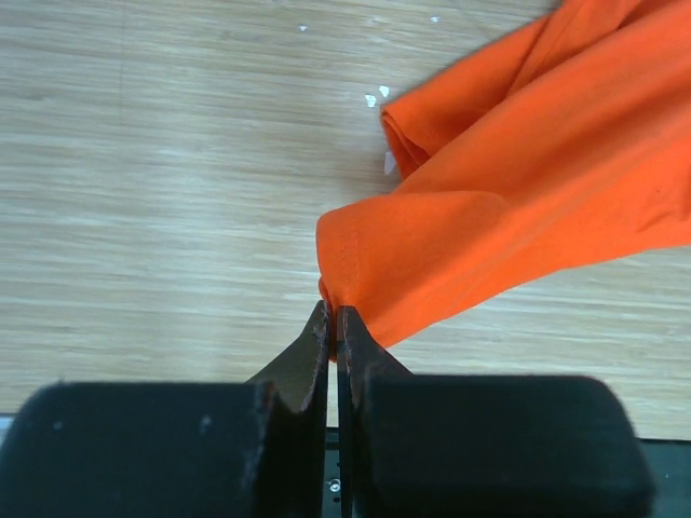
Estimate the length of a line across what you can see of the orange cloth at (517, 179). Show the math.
Actual span: about 15.4 cm
Opposite edges: (474, 54), (549, 272)
Span in the image = sqrt((549 - 474)^2 + (272 - 54)^2) = 231 px
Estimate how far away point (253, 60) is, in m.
0.262
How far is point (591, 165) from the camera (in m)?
0.255
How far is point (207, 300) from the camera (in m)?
0.313
